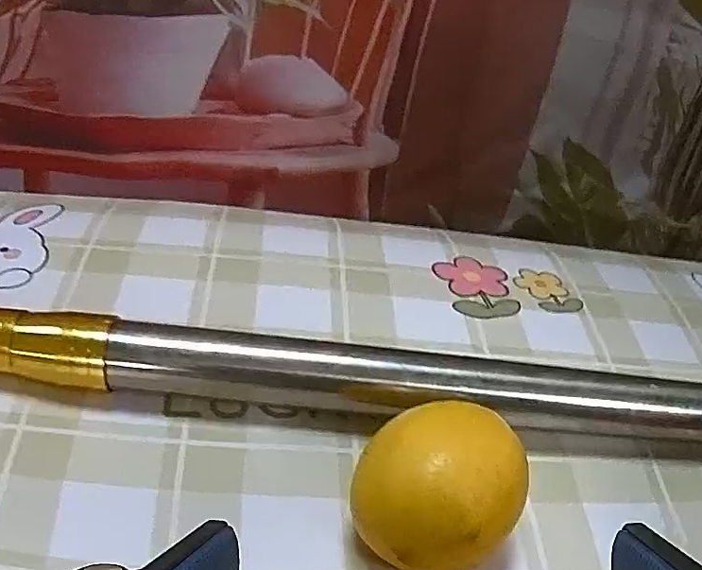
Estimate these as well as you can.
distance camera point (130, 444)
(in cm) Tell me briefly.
It's about 24.6 cm away.

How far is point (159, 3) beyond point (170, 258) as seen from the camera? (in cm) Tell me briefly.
Looks like 12.4 cm.

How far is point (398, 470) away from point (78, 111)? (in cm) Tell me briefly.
I get 42.0 cm.

